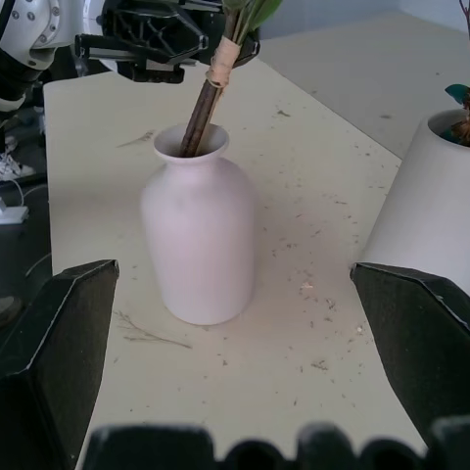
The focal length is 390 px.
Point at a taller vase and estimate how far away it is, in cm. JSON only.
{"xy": [199, 200], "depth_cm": 22.9}
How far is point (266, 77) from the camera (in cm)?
65.6
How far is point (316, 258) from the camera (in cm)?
34.4
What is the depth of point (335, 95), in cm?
58.7
